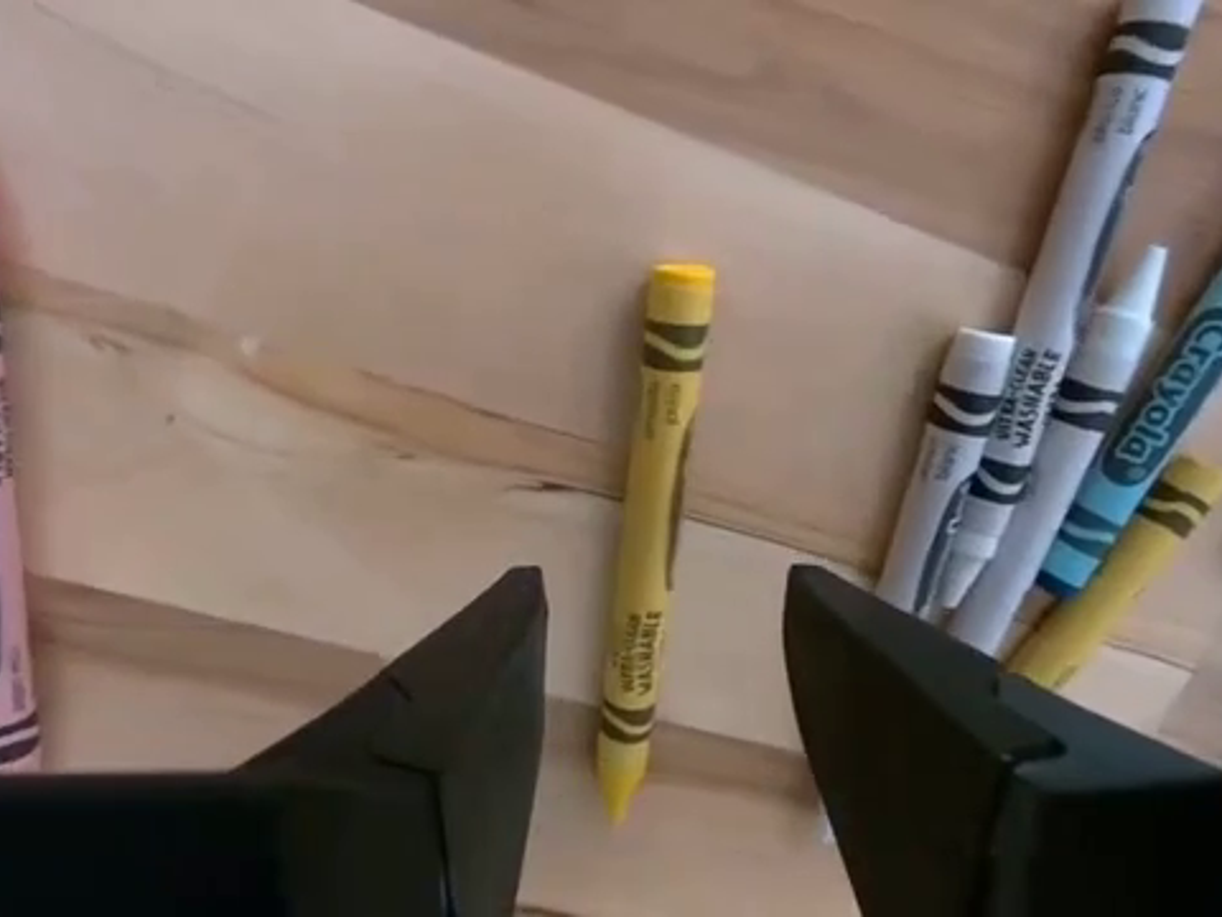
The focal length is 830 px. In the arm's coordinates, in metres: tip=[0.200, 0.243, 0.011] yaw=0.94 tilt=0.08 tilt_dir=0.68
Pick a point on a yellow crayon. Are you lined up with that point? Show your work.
Yellow crayon: pixel (650, 546)
Spot straight below the gripper: (662, 544)
Error right in the image ≈ -0.001 m
Error up in the image ≈ 0.000 m
Image right, in the arm's axes = (cos(yaw), sin(yaw)) = (cos(0.94), sin(0.94)) = (0.590, 0.808)
Image up, in the arm's axes = (-sin(yaw), cos(yaw)) = (-0.808, 0.590)
Move = error right × image right + error up × image up = -0.001 × (0.590, 0.808) + 0.000 × (-0.808, 0.590) = (-0.001, -0.001) m
New position = tip + move = (0.200, 0.243) + (-0.001, -0.001) = (0.199, 0.242) m
Length of the move = √((-0.001)² + (-0.001)²) = 0.001 m
Lined up (within 0.02 m)? 0.001 < 0.02, so yes
